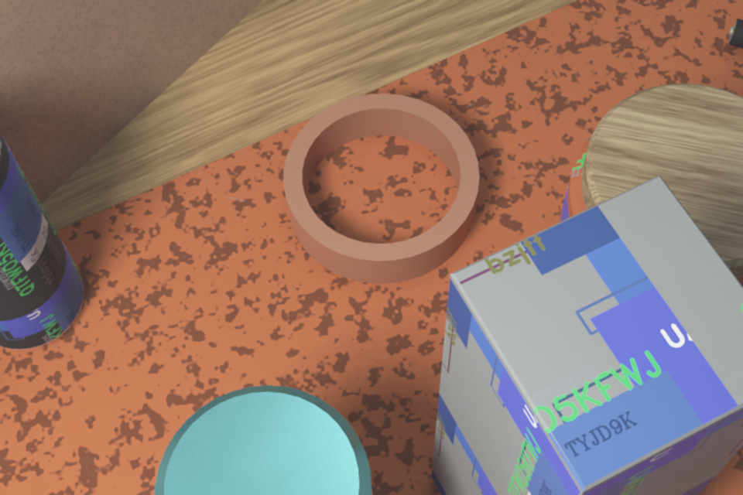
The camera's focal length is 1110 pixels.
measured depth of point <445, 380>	14.7 inches
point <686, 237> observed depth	12.3 inches
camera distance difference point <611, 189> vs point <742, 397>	4.5 inches
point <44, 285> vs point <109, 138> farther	point <109, 138>
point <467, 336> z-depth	12.6 inches
